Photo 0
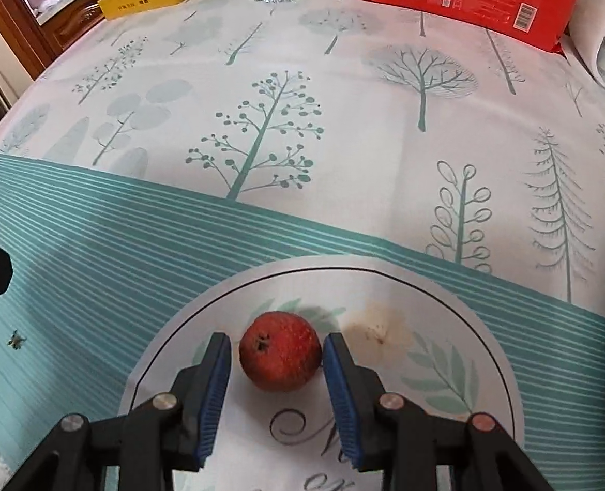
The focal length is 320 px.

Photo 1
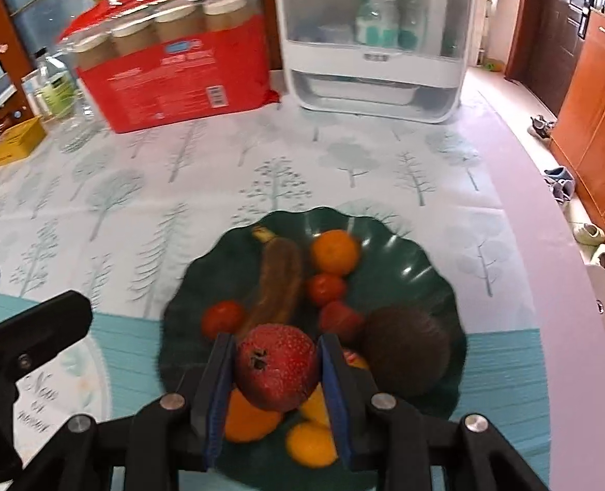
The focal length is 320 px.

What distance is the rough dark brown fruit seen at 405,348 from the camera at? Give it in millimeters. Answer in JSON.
{"estimate_mm": 185}
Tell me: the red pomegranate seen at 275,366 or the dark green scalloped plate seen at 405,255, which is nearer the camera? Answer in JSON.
{"estimate": "red pomegranate"}
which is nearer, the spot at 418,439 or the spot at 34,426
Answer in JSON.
{"estimate": "spot at 418,439"}
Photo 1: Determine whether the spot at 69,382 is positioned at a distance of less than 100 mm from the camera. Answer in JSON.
{"estimate": false}
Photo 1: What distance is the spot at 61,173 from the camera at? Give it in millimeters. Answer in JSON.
{"estimate_mm": 413}
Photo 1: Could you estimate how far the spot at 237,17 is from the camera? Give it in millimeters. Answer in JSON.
{"estimate_mm": 323}
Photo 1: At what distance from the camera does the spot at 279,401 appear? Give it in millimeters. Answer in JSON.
{"estimate_mm": 98}
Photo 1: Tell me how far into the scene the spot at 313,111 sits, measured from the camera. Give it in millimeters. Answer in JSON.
{"estimate_mm": 441}
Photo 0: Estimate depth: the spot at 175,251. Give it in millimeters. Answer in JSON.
{"estimate_mm": 161}
